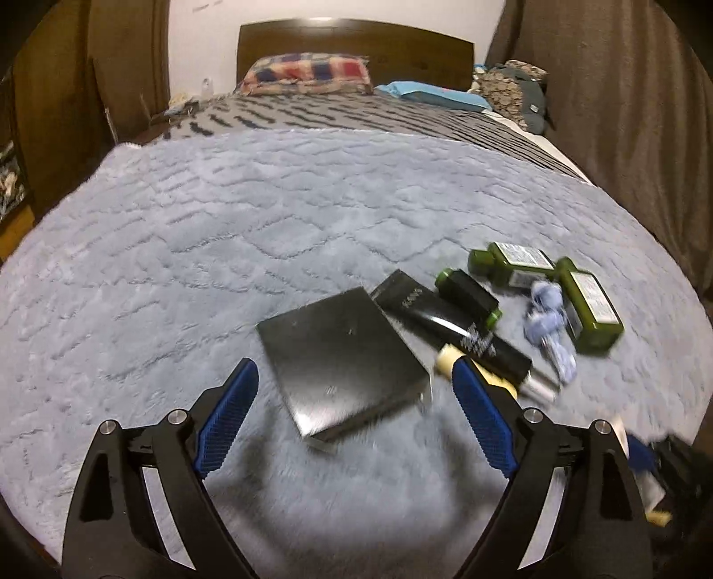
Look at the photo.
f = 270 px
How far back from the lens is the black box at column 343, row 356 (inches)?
5.3 inches
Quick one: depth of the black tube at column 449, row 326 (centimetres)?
16.4 centimetres
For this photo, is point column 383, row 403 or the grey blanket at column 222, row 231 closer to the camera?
Point column 383, row 403
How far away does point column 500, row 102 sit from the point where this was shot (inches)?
45.6 inches
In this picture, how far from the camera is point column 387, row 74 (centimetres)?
127.7 centimetres
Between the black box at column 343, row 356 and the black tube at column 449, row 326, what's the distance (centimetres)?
7.1 centimetres
